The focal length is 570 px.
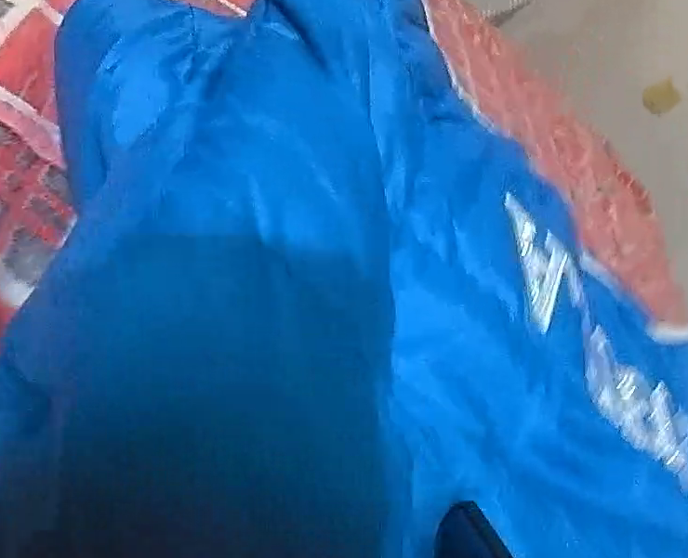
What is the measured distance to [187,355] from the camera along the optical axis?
0.080 m

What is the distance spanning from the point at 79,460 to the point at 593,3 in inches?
53.74

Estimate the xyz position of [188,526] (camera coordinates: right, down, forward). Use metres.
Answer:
(-0.022, 0.036, 0.075)

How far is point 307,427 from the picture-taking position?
8.5 cm

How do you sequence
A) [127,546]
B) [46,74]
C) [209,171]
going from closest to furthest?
1. [127,546]
2. [209,171]
3. [46,74]

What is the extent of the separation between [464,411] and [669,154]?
1518mm

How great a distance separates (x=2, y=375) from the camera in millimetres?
86

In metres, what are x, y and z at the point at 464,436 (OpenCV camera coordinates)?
(0.031, 0.039, 0.138)

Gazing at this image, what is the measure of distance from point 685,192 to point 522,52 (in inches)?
25.22

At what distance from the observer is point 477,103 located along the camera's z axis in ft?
1.526

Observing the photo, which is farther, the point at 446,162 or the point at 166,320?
the point at 446,162

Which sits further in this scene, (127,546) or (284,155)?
(284,155)

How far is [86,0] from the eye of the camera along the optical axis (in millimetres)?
138

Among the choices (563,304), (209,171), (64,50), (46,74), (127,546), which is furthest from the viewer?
(563,304)

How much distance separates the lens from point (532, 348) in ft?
0.550

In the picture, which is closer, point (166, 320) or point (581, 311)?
point (166, 320)

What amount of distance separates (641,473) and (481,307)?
12.1cm

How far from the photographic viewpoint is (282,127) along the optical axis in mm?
112

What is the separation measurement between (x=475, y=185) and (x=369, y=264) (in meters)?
0.087

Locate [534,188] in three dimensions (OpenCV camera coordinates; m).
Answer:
(0.080, -0.040, 0.229)

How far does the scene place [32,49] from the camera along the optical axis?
0.518ft

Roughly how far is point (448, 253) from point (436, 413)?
0.046 m

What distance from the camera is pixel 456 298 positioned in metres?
0.151
